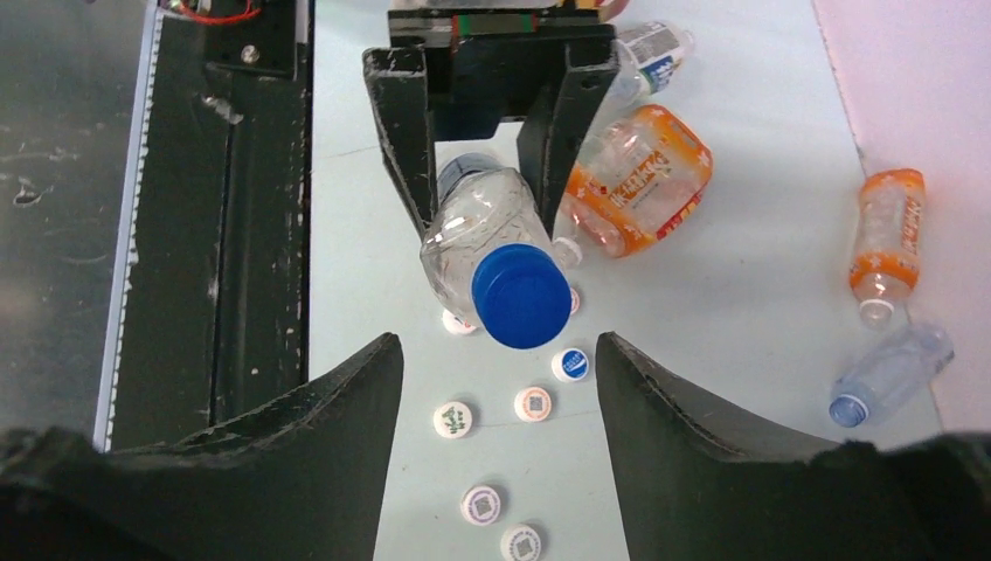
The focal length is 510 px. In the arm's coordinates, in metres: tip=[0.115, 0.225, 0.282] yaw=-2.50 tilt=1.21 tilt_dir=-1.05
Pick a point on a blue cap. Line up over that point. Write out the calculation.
Blue cap: at (521, 291)
Spot straight below the gripper: (493, 343)
Gap right in the image ~ 0.007 m
Gap up in the image ~ 0.015 m
Image right, in the arm's axes = (cos(yaw), sin(yaw)) = (cos(-2.50), sin(-2.50)) = (-0.801, -0.598)
Image up, in the arm's axes = (-sin(yaw), cos(yaw)) = (0.598, -0.801)
Move = gap right * image right + gap up * image up = 0.007 * (-0.801, -0.598) + 0.015 * (0.598, -0.801) = (0.003, -0.016) m
New position = tip + move = (0.115, 0.225) + (0.003, -0.016) = (0.118, 0.209) m
Distance to move = sqrt(0.003**2 + (-0.016)**2) = 0.016 m
Lined up already (within 0.02 m)? 0.016 < 0.02, so yes
